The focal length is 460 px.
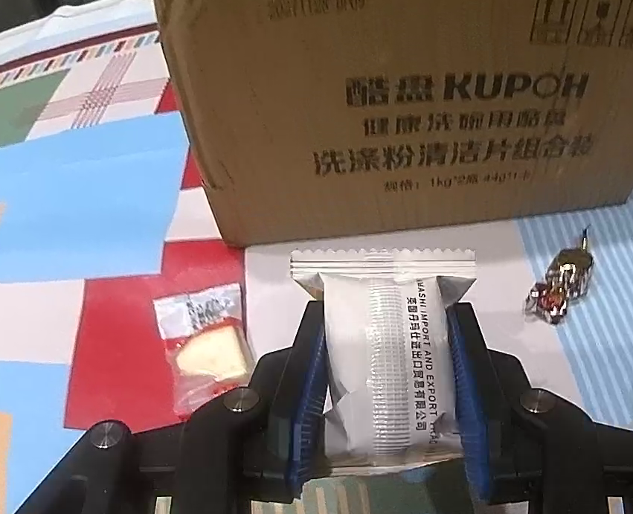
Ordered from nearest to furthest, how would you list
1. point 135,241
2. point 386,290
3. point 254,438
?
point 254,438
point 386,290
point 135,241

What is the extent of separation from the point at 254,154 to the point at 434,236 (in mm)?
103

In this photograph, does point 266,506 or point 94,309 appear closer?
point 266,506

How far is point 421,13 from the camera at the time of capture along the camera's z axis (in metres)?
0.14

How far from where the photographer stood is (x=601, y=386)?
173mm

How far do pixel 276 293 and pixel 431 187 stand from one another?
0.09 metres

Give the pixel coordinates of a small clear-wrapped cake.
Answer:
(204, 341)

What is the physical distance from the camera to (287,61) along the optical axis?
0.15m

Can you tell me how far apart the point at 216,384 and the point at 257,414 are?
4.84 inches

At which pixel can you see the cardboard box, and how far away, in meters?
[431,50], 0.148 meters

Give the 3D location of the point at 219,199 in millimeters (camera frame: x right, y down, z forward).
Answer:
(-45, -25, 207)

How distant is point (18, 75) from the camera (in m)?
0.43

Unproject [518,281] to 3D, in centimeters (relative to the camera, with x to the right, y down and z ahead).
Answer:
(10.0, 1.4, 21.2)

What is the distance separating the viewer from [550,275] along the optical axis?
0.650 feet

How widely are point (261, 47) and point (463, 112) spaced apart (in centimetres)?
8.4

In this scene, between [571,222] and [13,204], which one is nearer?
[571,222]

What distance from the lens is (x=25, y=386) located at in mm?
204

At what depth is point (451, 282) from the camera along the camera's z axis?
0.365 ft

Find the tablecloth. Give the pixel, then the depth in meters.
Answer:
(22, 176), 0.307 meters

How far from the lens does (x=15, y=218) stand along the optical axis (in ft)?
0.92

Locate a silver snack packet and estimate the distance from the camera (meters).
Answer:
(383,348), 0.098 meters
